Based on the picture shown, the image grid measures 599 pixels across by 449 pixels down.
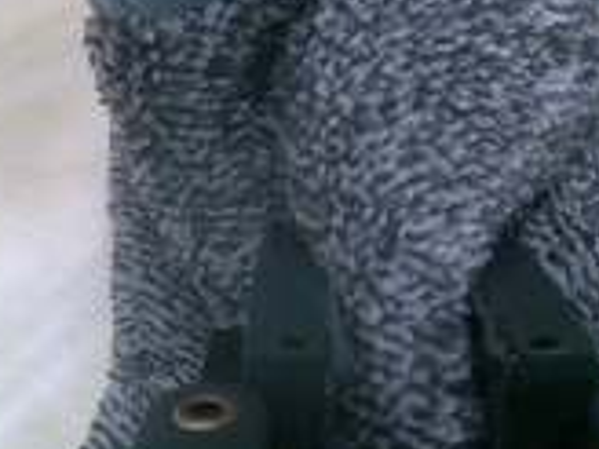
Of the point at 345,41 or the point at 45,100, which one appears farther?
the point at 45,100

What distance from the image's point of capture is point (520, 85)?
0.252 ft

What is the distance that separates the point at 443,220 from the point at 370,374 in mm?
16

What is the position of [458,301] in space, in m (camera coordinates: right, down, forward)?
(0.016, 0.008, 0.077)

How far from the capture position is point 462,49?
7.6cm

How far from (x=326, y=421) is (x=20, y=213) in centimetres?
8.3

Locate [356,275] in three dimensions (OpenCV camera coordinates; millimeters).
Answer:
(6, 5, 79)

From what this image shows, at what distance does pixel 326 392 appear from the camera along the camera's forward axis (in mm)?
72

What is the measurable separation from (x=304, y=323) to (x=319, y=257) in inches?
0.39

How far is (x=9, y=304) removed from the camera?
130 mm

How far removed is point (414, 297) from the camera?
0.08m

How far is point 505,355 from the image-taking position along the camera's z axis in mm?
71

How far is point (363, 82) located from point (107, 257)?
0.07 m

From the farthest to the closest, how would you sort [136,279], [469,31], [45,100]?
[45,100] → [136,279] → [469,31]

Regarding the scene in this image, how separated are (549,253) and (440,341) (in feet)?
0.07

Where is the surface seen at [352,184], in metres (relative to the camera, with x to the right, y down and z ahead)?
(0.005, -0.004, 0.078)

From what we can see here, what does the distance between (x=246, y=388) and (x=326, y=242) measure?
0.02m

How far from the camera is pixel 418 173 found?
7.7cm

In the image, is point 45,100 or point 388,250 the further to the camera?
point 45,100

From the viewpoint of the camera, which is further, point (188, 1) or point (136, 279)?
point (136, 279)

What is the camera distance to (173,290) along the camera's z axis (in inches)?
3.75

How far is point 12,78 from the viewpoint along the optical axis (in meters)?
0.14

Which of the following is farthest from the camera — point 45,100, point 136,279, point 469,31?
point 45,100
